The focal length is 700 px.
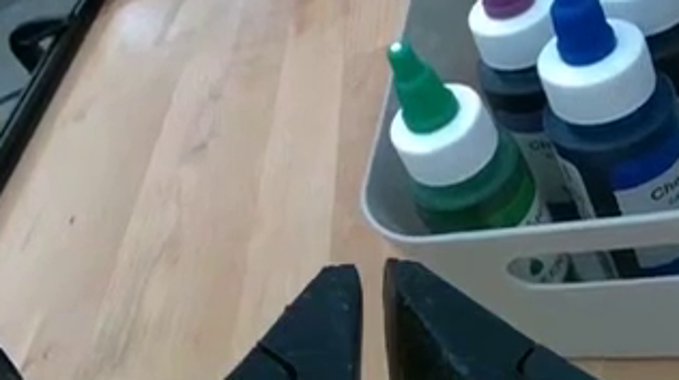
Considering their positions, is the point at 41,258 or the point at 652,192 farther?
the point at 41,258

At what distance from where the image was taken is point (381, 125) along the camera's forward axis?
0.744 ft

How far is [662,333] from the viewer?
8.23 inches

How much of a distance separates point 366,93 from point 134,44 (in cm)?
30.0

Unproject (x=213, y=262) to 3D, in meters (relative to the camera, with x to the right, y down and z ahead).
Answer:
(-0.065, 0.038, 0.360)

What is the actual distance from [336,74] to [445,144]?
0.243m

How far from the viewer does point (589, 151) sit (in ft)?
0.610

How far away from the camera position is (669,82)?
187 millimetres

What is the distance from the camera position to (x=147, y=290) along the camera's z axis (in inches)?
14.55

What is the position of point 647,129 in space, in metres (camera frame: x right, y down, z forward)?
(0.078, -0.015, 0.181)

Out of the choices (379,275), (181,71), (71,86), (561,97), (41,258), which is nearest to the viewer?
(561,97)

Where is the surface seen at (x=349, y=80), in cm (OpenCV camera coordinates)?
(0.5, -6.5, 41.0)

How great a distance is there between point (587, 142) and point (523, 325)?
66 millimetres

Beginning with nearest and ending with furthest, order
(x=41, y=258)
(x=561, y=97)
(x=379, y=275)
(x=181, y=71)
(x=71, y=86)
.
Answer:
1. (x=561, y=97)
2. (x=379, y=275)
3. (x=41, y=258)
4. (x=181, y=71)
5. (x=71, y=86)

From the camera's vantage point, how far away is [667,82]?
18.6cm

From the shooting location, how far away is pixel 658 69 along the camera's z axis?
0.197 meters

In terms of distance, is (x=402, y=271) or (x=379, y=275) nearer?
(x=402, y=271)

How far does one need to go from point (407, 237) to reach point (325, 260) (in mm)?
131

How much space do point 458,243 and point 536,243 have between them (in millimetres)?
20

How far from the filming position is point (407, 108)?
188mm

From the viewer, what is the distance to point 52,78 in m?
0.633

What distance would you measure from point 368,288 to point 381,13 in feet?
0.685

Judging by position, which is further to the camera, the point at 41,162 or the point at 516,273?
the point at 41,162
